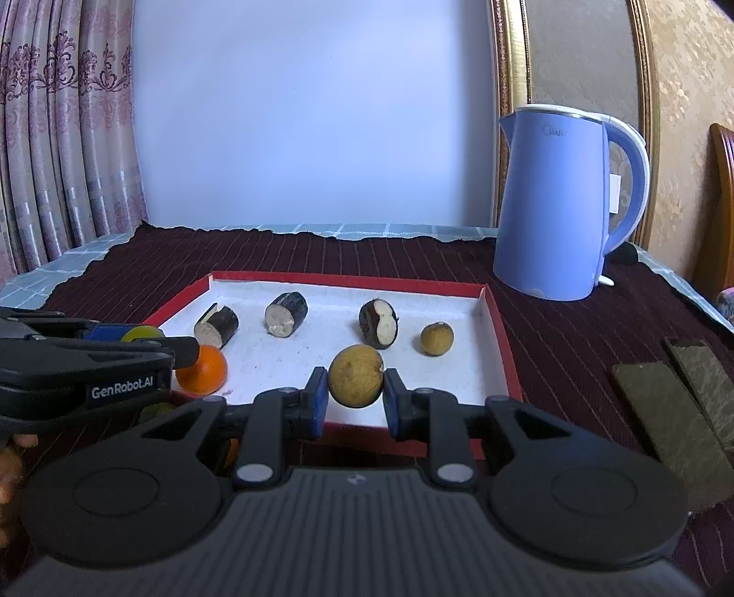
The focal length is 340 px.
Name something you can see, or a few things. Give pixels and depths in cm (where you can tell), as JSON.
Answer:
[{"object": "tan round fruit", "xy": [357, 375], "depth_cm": 12.7}, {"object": "dark water chestnut", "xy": [379, 323]}, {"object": "orange fruit", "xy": [203, 370], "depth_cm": 23.2}, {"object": "dark red cloth", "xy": [574, 331], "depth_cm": 29.9}, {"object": "small tan fruit", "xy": [437, 339], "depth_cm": 27.2}, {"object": "blue kettle", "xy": [560, 202], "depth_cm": 33.2}]

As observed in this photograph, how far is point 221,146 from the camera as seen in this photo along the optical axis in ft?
3.043

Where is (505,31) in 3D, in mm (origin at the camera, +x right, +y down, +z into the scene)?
(313, -545, 506)

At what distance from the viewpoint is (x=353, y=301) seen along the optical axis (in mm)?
357

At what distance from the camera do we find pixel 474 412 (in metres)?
0.085

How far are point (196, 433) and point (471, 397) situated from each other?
0.698 feet

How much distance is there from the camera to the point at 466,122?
2.373ft

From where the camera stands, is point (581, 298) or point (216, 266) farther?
point (216, 266)

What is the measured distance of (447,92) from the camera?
70.2cm

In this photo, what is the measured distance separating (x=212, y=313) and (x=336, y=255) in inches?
9.61

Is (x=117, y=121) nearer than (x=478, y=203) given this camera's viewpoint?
No

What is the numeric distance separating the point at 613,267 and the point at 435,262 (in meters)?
0.299

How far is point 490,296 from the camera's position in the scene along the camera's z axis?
307 mm

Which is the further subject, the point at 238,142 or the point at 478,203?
the point at 238,142

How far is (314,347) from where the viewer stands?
30.1 cm

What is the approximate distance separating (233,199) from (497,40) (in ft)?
2.821

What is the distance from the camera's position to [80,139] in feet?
2.494

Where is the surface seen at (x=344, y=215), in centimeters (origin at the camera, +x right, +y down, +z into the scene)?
(-3.2, -21.2, 92.4)
